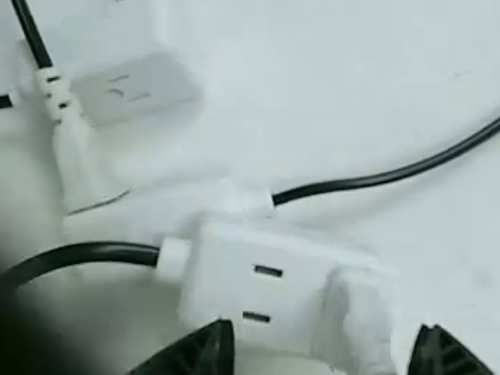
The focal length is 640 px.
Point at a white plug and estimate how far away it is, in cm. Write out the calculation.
Location: (299, 293)
Opposite edges: (263, 347), (314, 234)
Span in the image = √((314 - 263)² + (347 - 234)²) = 124 px
Actual span ≈ 3.0 cm
Depth = focal length · actual span / span in the image = 640 · 3.0 / 124 = 15.5 cm
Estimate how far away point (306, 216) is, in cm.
18.8
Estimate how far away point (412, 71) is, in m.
0.19
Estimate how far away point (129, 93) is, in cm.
18.7
